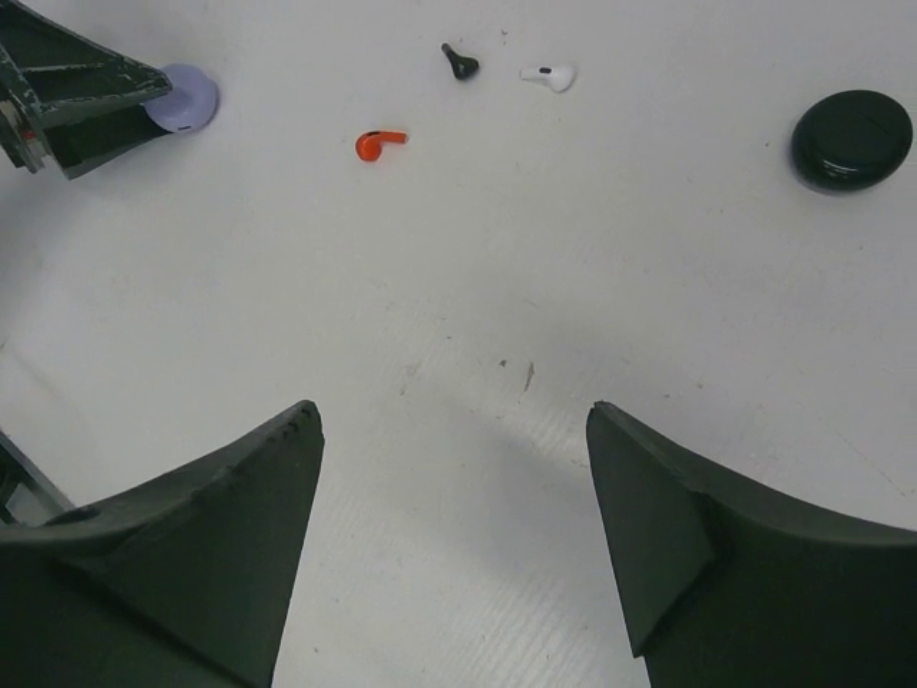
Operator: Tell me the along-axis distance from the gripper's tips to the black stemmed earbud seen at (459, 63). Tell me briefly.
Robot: 0.270m more.
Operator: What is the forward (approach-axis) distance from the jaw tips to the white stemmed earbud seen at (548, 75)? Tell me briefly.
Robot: 0.247m in the pointing direction.
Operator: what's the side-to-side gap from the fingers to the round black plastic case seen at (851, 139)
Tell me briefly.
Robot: Something like 0.186m to the right.
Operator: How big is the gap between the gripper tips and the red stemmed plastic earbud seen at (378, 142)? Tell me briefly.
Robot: Close to 0.256m.
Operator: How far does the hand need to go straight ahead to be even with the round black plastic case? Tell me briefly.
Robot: 0.161m from the fingertips.
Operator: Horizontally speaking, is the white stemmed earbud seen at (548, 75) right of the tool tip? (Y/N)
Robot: Y
